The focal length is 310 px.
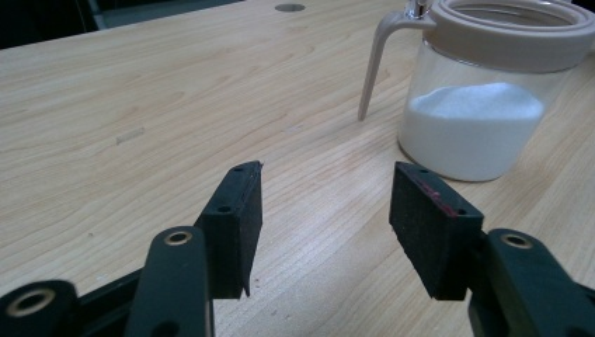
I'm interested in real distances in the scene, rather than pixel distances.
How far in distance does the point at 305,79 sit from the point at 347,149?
114 millimetres

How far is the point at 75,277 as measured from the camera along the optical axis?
5.84 inches

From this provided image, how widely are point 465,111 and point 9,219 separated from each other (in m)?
0.268

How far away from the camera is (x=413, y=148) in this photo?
0.206m

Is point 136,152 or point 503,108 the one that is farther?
point 136,152

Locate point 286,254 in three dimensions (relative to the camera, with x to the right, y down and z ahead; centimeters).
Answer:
(-0.6, 4.4, 15.8)

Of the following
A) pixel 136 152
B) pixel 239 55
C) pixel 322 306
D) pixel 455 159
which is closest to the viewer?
pixel 322 306

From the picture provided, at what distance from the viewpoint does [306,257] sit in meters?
0.156

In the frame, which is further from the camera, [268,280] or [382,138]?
[382,138]

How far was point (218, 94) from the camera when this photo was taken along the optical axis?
28.0 centimetres

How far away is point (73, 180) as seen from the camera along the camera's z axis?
0.198 m

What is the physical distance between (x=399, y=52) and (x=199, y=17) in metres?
0.295

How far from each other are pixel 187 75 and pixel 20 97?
0.486ft

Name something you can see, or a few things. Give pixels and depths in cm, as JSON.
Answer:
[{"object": "jar", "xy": [484, 106], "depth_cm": 16.4}]

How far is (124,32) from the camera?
40.3 centimetres

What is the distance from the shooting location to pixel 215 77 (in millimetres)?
306

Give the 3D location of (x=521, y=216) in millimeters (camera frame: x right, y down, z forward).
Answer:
(130, 28, 175)

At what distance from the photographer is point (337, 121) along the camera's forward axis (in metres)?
0.248
